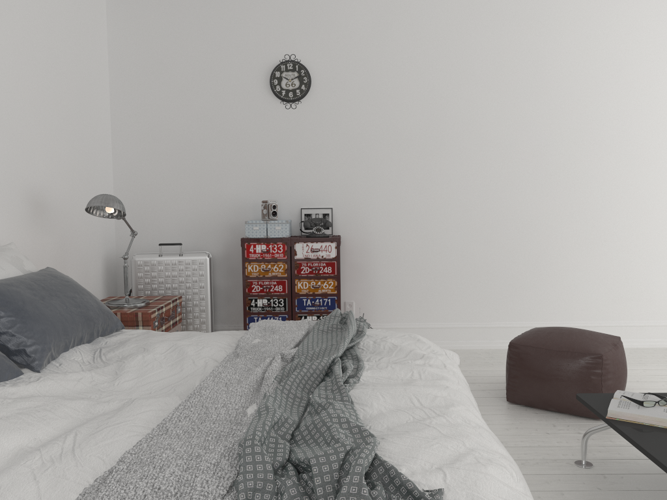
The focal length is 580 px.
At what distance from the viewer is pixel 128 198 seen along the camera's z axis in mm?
4656

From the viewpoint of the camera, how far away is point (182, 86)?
4.58 metres

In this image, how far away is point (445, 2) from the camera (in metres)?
4.50

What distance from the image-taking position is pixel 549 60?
4.51 m

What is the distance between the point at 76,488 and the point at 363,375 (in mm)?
1103

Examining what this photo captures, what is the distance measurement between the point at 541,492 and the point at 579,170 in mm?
2978

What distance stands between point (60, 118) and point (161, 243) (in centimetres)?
126

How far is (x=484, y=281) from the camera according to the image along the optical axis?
4.65m

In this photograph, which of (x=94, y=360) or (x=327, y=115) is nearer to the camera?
(x=94, y=360)

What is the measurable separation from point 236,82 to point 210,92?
0.23m

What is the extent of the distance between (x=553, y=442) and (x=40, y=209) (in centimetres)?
318

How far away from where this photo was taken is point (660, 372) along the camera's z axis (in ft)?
13.0

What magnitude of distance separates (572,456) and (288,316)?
91.4 inches

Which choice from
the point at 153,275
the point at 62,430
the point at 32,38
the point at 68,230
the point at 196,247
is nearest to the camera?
the point at 62,430

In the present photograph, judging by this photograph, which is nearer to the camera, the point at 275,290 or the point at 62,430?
the point at 62,430

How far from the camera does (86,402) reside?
1.86 meters

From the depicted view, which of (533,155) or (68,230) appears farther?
(533,155)

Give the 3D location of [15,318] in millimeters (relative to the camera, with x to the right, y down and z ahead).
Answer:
(-1223, 265, 2225)

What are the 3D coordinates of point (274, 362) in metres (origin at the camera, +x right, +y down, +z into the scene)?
(-0.22, 0.41, 2.12)

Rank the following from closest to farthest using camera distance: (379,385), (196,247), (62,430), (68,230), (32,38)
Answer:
(62,430)
(379,385)
(32,38)
(68,230)
(196,247)

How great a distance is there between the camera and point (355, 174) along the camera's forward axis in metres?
4.60

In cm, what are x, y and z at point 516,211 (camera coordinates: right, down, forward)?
(146, -30, 460)

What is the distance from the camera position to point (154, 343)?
98.3 inches
